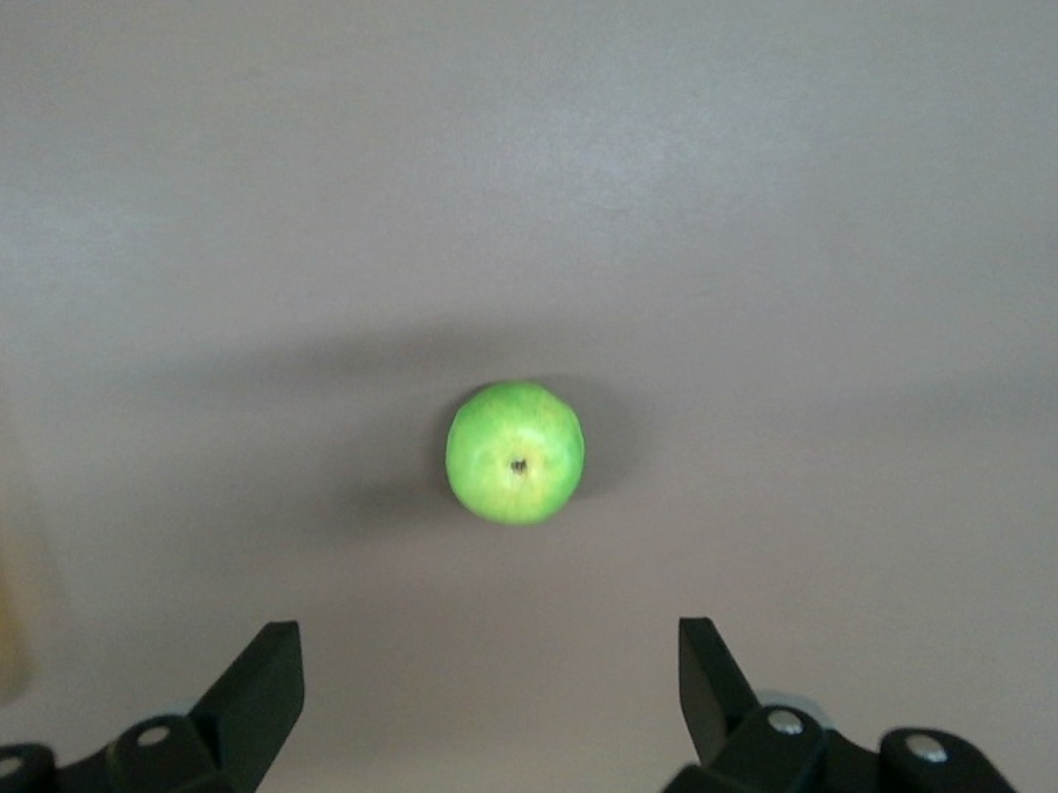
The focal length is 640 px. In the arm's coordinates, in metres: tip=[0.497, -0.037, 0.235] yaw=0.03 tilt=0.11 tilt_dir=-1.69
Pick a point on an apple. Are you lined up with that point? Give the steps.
Apple: at (516, 438)
Going straight down, the gripper lands at: (514, 436)
Gap right in the image ≈ 0.001 m
Gap up in the image ≈ -0.001 m
Image right, in the arm's axes = (cos(yaw), sin(yaw)) = (cos(0.03), sin(0.03)) = (1.000, 0.030)
Image up, in the arm's axes = (-sin(yaw), cos(yaw)) = (-0.030, 1.000)
Move = gap right × image right + gap up × image up = 0.001 × (1.000, 0.030) + (-0.001) × (-0.030, 1.000) = (0.001, -0.001) m
Goal = tip + move = (0.497, -0.037) + (0.001, -0.001) = (0.498, -0.038) m
Distance to move = √(0.001² + (-0.001)²) = 0.001 m
Lined up (within 0.02 m)? 0.001 < 0.02, so yes
